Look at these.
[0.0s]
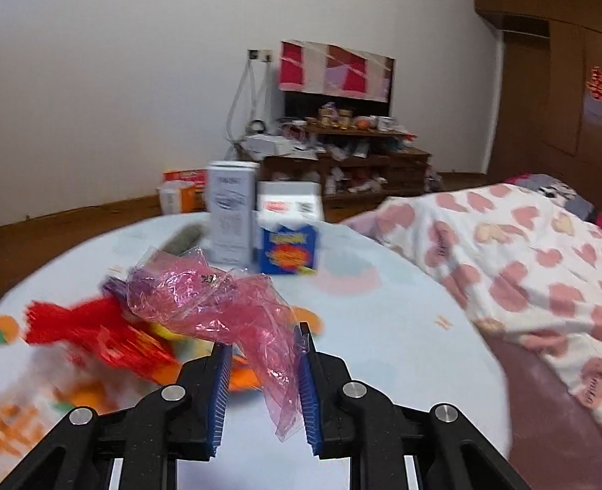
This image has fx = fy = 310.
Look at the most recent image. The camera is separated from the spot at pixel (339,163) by 201 cm.
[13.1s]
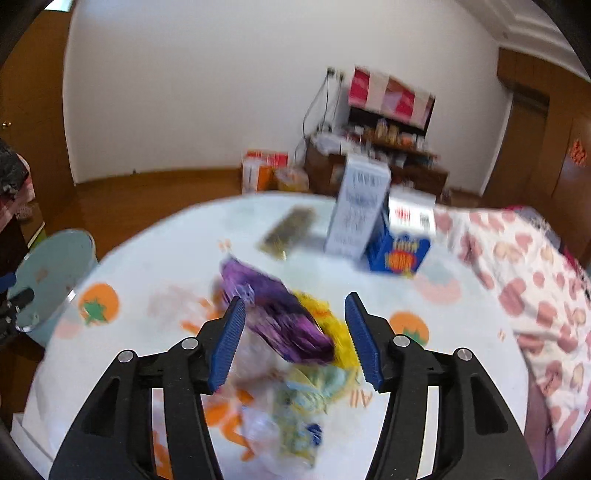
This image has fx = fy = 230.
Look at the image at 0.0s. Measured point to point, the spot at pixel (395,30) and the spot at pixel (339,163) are 149 cm apart.
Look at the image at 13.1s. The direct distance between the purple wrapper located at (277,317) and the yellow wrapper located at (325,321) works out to 3 cm.
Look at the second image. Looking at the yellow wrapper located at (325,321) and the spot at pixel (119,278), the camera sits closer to the yellow wrapper located at (325,321).
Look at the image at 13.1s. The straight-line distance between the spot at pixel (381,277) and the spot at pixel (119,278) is 34 cm.
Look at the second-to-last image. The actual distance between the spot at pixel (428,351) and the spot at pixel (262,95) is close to 211 cm.
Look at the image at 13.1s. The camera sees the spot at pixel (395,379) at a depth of 6 cm.
